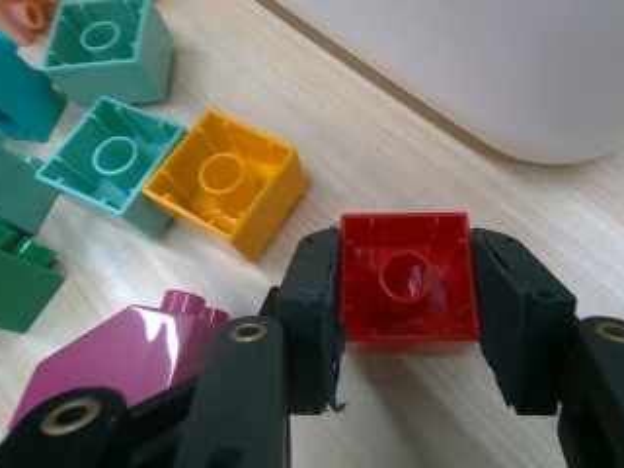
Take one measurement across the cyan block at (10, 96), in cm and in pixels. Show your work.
Real size ~ 3.4 cm
Edges: (10, 39), (10, 137)
Size in pixels = 137 - 39 = 98 px
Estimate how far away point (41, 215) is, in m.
0.138
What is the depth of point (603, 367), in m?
0.059
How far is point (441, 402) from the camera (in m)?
0.111
